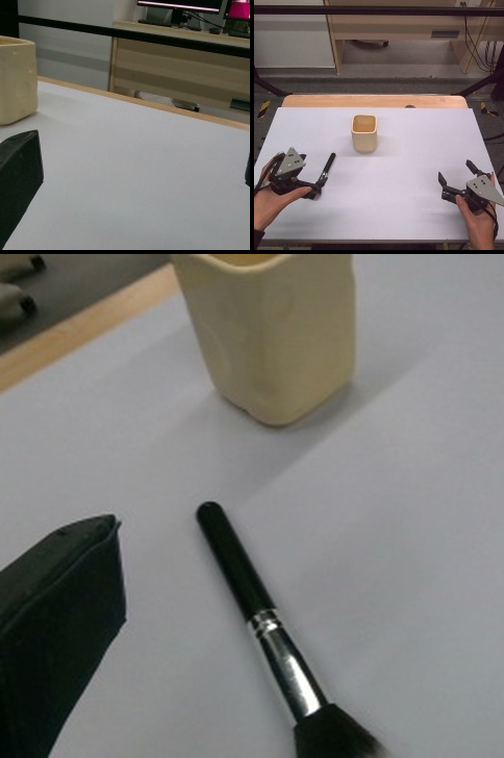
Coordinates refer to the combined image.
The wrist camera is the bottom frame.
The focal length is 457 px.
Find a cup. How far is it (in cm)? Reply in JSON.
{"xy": [272, 334], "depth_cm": 24.3}
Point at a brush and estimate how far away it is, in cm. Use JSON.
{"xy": [255, 595], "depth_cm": 22.1}
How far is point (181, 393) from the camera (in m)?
0.340
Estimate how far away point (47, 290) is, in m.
1.791
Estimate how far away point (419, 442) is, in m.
0.280
